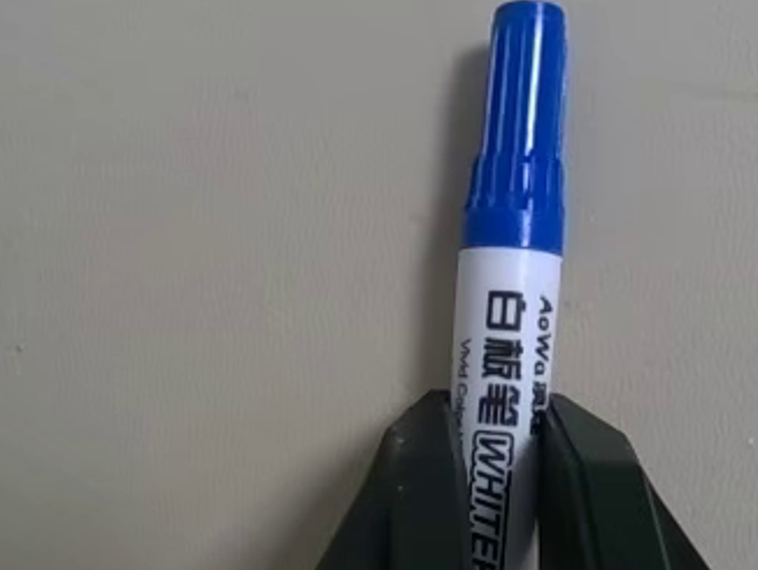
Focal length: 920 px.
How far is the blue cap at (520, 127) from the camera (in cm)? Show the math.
Physical span ≈ 3.0 cm
Edge pixels: (512, 247), (530, 1)
Span in pixels = √((530 − 512)² + (247 − 1)²) = 247 px
Distance = focal length × physical span ÷ span in pixels = 920 × 3.0 ÷ 247 = 11.2 cm
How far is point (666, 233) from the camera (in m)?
0.128
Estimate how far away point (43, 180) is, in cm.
13.6
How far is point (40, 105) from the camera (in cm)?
13.6
